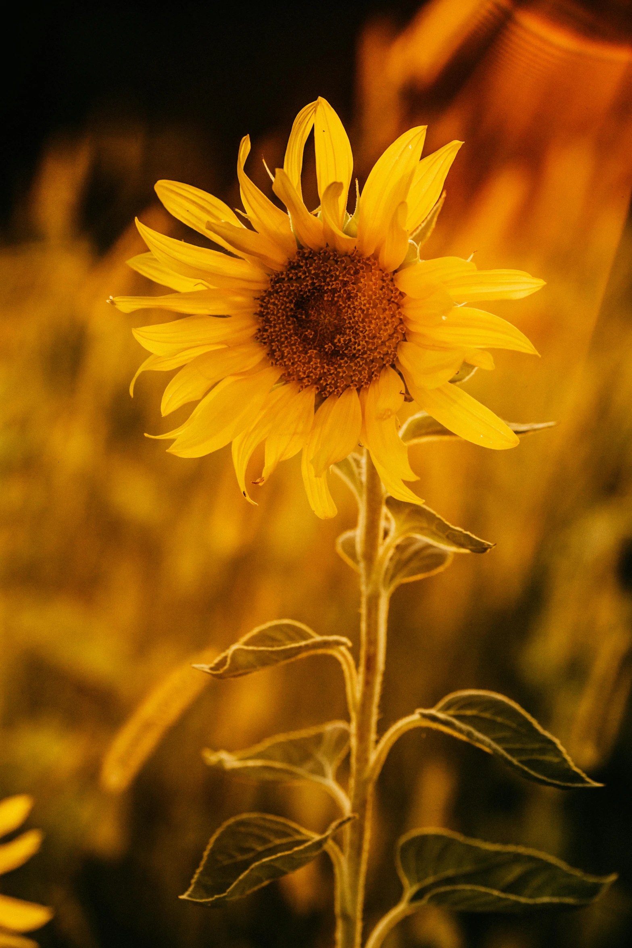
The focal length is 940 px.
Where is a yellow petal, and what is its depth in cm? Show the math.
Pixel: (194, 303)
Endpoints: (111, 301), (257, 303)
Apparent size = sqrt((257 - 111)^2 + (303 - 301)^2) = 146 px
Physical size ≈ 4.9 cm
Distance from the camera = focal length * physical size / apparent size = 940 * 4.9 / 146 = 31.5 cm
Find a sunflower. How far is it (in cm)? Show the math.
Pixel: (320, 315)
Endpoints: (123, 311), (540, 285)
Apparent size = sqrt((540 - 123)^2 + (311 - 285)^2) = 418 px
Physical size ≈ 13.6 cm
Distance from the camera = focal length * physical size / apparent size = 940 * 13.6 / 418 = 30.6 cm
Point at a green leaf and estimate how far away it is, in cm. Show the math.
Pixel: (488, 875)
Endpoints: (397, 862), (603, 890)
Apparent size = sqrt((603 - 397)^2 + (890 - 862)^2) = 208 px
Physical size ≈ 7.8 cm
Distance from the camera = focal length * physical size / apparent size = 940 * 7.8 / 208 = 35.2 cm
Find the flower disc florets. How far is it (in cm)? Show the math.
Pixel: (331, 320)
Endpoints: (259, 310), (403, 331)
Apparent size = sqrt((403 - 259)^2 + (331 - 310)^2) = 146 px
Physical size ≈ 4.8 cm
Distance from the camera = focal length * physical size / apparent size = 940 * 4.8 / 146 = 30.9 cm
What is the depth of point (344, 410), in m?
0.307
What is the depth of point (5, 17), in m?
0.472
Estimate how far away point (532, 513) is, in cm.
47.0
